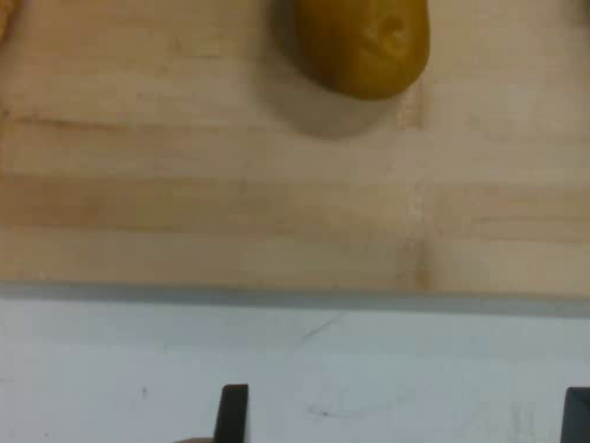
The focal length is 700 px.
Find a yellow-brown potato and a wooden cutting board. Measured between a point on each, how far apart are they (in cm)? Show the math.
Yellow-brown potato: at (366, 47), depth ≈ 27.5 cm
Wooden cutting board: at (150, 142), depth ≈ 31.3 cm
Gap in the image plane ≈ 9.6 cm
Depth gap = 31.3 - 27.5 = 3.8 cm
Distance = sqrt(gap in the image plane^2 + depth gap^2) = sqrt(9.6^2 + 3.8^2) = 10.3 cm
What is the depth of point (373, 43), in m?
0.274
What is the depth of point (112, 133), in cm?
31.5
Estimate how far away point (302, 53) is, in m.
0.315
